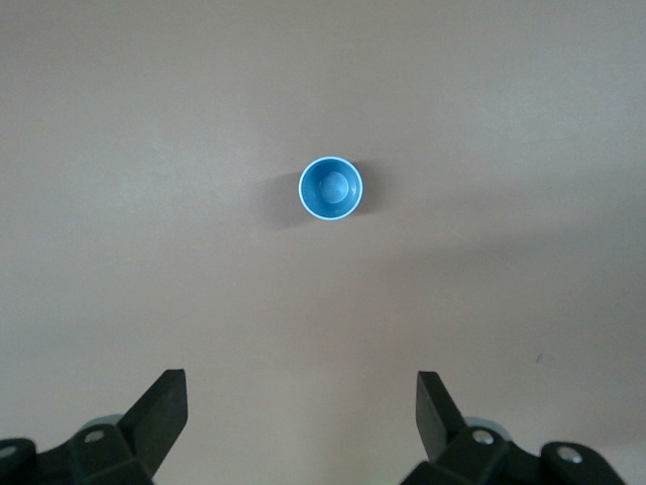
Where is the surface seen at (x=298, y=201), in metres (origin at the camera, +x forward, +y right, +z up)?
(0.590, -0.042, 0.068)

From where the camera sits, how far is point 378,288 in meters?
0.609

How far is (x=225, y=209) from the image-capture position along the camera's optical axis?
23.34 inches

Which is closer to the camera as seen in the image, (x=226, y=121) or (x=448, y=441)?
(x=448, y=441)

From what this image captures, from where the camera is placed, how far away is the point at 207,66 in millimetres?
562

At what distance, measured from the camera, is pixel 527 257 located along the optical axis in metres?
0.598

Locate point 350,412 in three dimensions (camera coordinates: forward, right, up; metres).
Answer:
(0.641, 0.040, -0.273)

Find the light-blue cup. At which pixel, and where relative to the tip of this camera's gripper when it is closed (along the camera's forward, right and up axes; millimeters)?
(330, 190), offset (411, 17, 145)

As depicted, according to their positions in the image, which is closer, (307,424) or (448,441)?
(448,441)

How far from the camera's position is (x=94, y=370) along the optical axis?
0.636 metres

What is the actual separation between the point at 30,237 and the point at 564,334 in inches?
33.58

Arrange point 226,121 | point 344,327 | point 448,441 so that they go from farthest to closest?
1. point 344,327
2. point 226,121
3. point 448,441

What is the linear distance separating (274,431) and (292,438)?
32 mm

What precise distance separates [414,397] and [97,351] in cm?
52.1

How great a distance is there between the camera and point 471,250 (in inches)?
23.53

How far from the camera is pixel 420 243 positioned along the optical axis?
59.7 cm

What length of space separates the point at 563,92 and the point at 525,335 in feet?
1.214

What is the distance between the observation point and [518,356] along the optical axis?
623 millimetres
